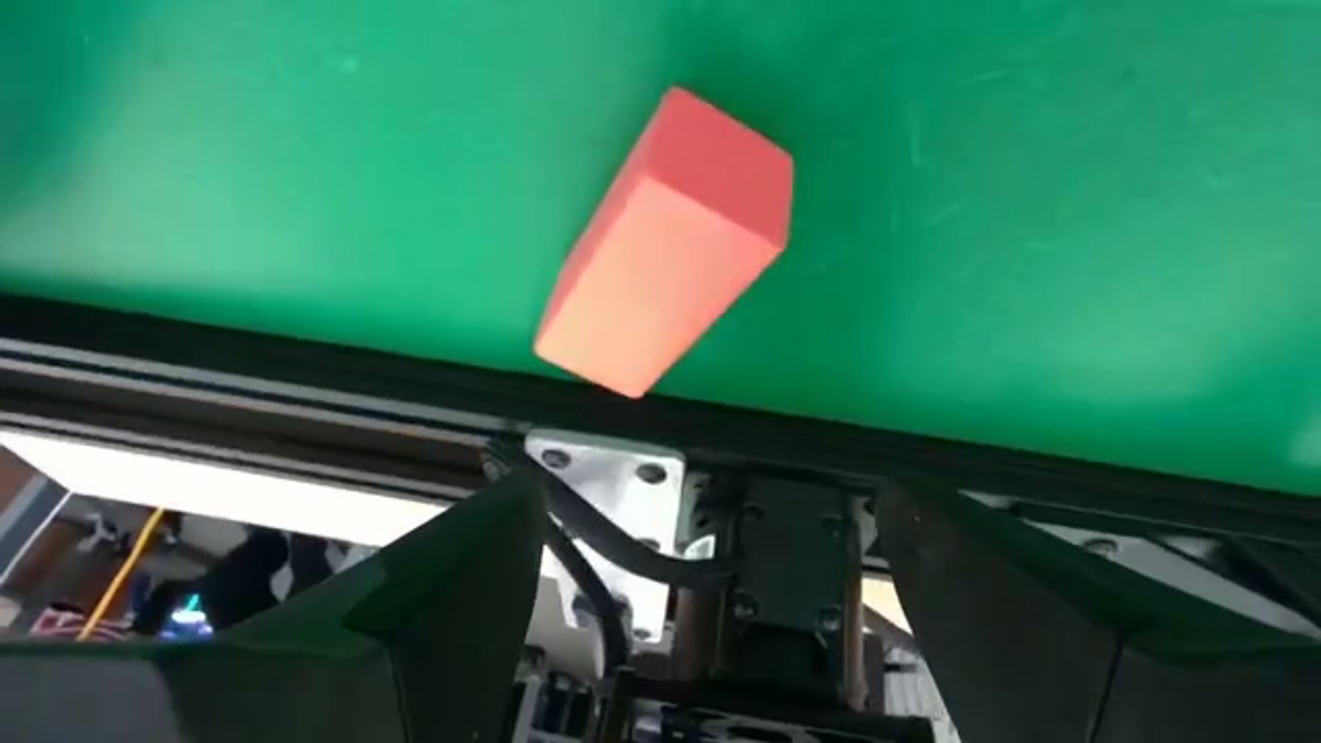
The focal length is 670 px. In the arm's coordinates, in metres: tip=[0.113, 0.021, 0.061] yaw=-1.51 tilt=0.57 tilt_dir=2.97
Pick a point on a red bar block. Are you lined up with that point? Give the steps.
Red bar block: at (686, 236)
Spot straight below the gripper: (749, 288)
Offset right in the image ≈ -0.013 m
Offset up in the image ≈ 0.013 m
Image right, in the arm's axes = (cos(yaw), sin(yaw)) = (cos(-1.51), sin(-1.51)) = (0.061, -0.998)
Image up, in the arm's axes = (-sin(yaw), cos(yaw)) = (0.998, 0.061)
Move = offset right × image right + offset up × image up = -0.013 × (0.061, -0.998) + 0.013 × (0.998, 0.061) = (0.012, 0.014) m
New position = tip + move = (0.113, 0.021) + (0.012, 0.014) = (0.125, 0.035) m
Length of the move = √(0.012² + 0.014²) = 0.018 m
Lined up (within 0.02 m)? 0.018 < 0.02, so yes
